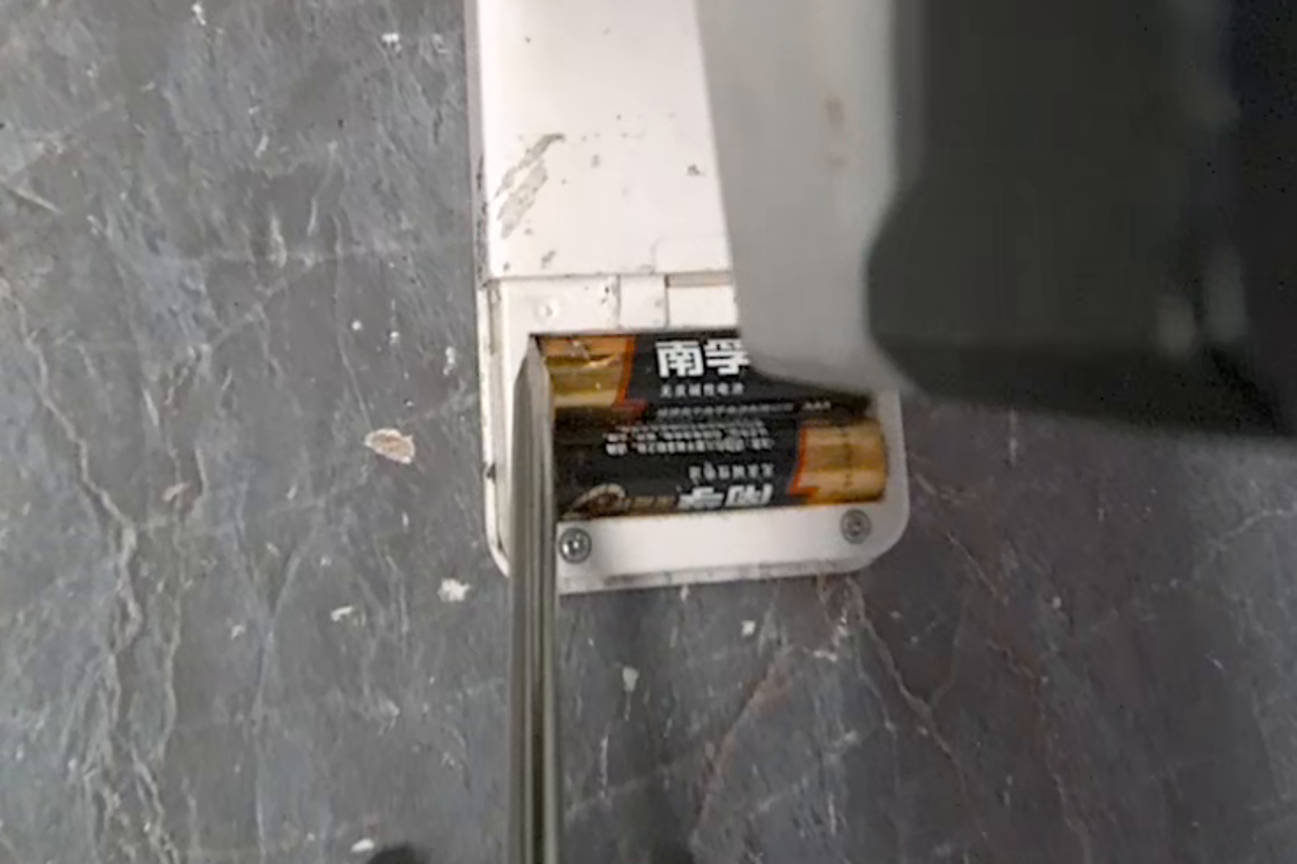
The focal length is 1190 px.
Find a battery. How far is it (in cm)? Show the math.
Position in the image: (675, 462)
Endpoints: (556, 467), (888, 456)
Span in the image = sqrt((888 - 556)^2 + (467 - 456)^2) = 332 px
True span ≈ 4.2 cm
Distance = focal length * true span / span in the image = 1190 * 4.2 / 332 = 15.1 cm
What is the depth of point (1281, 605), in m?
0.175
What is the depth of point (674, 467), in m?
0.148
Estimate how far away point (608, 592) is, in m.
0.157
